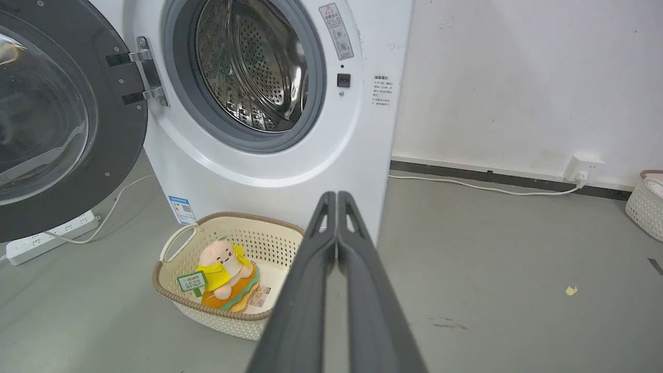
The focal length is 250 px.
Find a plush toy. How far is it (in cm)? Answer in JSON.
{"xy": [231, 272], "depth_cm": 54.5}
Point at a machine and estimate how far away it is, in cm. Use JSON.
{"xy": [249, 84], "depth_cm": 81.9}
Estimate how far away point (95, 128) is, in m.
0.462
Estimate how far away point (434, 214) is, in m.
0.863
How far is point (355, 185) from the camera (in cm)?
51.9
